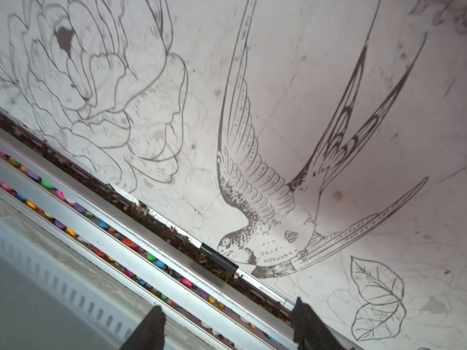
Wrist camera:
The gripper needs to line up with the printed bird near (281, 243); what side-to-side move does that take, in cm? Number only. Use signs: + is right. 3.6
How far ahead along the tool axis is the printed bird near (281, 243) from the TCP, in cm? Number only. 5.8
